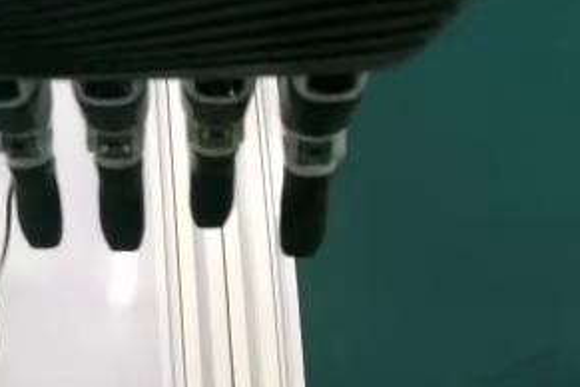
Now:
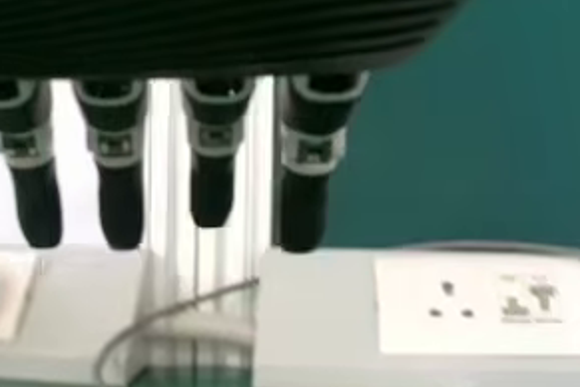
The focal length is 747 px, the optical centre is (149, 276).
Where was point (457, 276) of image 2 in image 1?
out of view
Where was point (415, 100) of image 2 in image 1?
[434, 269]
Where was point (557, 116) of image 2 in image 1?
[571, 267]
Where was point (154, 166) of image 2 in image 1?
[189, 355]
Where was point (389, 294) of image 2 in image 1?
out of view
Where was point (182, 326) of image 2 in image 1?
out of view
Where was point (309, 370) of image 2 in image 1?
out of view
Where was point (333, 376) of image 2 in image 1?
out of view
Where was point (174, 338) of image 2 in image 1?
out of view
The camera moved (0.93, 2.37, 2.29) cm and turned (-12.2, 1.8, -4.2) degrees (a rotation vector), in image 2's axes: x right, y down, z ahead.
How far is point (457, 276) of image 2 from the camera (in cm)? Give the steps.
Same point in image 1: out of view, so can't triangulate
Depth ≈ 50.3 cm
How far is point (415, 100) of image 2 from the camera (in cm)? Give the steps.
Same point in image 1: (434, 269)
Lens distortion: too large to triangulate
Depth ≈ 54.4 cm
